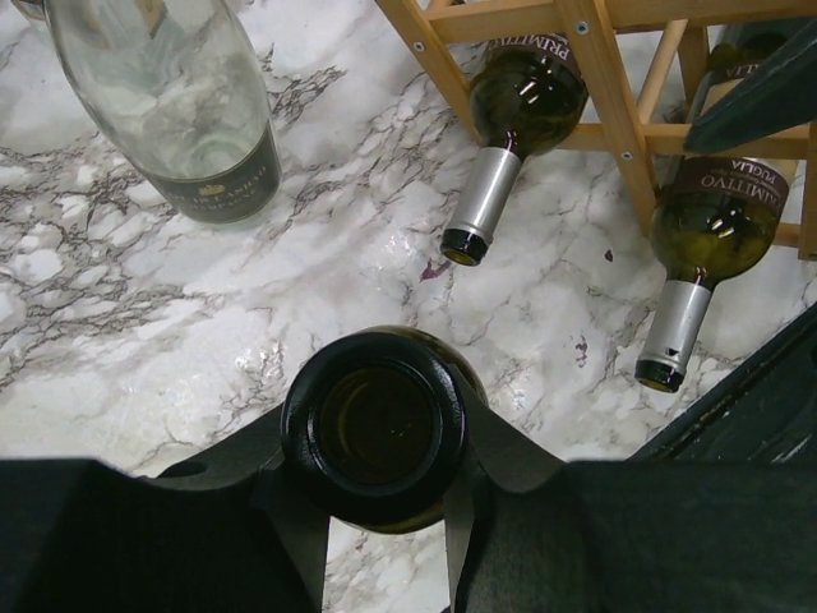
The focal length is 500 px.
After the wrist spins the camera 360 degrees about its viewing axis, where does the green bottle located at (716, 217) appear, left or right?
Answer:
Right.
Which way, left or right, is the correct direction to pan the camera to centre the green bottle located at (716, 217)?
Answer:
Right.
